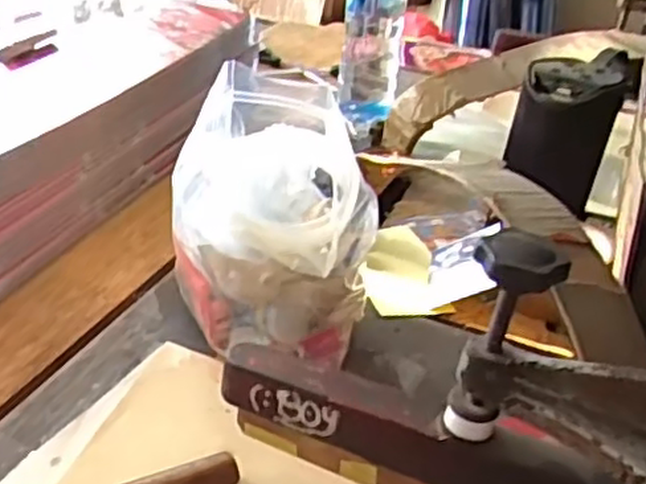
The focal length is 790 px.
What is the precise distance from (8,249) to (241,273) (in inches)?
8.17

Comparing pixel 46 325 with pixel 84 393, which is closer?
pixel 84 393

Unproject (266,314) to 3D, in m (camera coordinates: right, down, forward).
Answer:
(-0.036, 0.045, 0.487)

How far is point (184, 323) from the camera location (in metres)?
0.56

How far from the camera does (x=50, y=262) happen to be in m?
0.61

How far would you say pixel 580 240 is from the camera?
469mm

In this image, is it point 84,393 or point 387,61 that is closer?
point 84,393

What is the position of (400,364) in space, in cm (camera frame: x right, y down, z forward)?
(5.2, 8.5, 54.8)

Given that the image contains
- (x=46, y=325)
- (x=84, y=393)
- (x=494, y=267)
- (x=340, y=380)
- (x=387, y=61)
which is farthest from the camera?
(x=387, y=61)

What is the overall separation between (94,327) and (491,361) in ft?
1.01

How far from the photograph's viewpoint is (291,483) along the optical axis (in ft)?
1.43

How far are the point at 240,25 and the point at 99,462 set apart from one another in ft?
1.86

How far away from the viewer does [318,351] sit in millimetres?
510

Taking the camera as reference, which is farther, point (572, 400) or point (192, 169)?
point (192, 169)

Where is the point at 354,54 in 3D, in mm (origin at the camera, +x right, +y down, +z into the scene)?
(32, -206, 894)

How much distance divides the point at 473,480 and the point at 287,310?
14.9 centimetres

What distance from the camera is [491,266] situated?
0.32 m

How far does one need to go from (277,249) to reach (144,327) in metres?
0.14

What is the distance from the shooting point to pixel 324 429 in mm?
401

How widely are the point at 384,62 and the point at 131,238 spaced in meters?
0.38

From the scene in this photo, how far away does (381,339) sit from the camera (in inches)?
22.88

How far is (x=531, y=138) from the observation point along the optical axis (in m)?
0.65

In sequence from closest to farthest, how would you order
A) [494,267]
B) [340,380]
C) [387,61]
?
[494,267] < [340,380] < [387,61]
